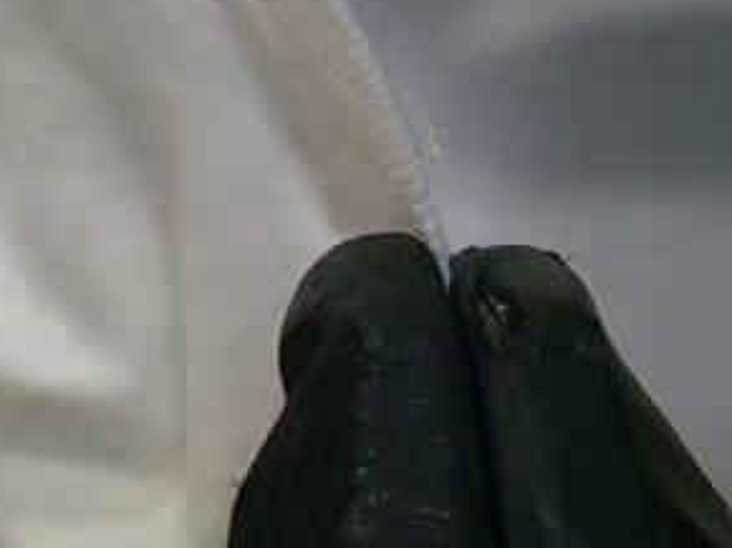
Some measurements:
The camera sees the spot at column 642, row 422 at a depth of 2.8in.
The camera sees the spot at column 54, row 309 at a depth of 5.1in.
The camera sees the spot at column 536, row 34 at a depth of 12.1in.
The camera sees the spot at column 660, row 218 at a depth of 10.0in.
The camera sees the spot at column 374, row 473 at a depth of 2.5in.
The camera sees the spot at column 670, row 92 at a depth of 10.9in.
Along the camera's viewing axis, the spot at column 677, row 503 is 2.5in out.
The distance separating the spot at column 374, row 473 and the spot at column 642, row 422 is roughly 0.8in.
